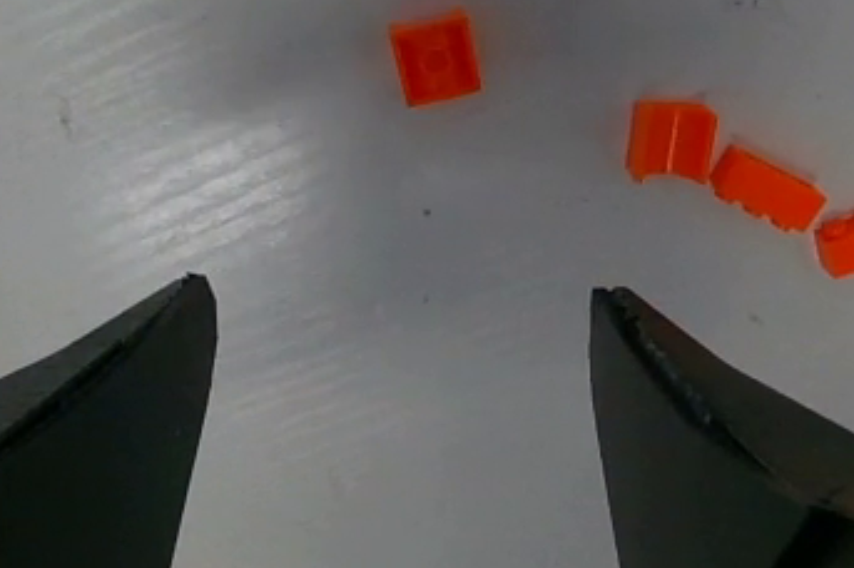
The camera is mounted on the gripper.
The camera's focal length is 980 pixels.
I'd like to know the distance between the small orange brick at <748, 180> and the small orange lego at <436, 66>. 7.5 cm
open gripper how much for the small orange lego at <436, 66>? 1.6 cm
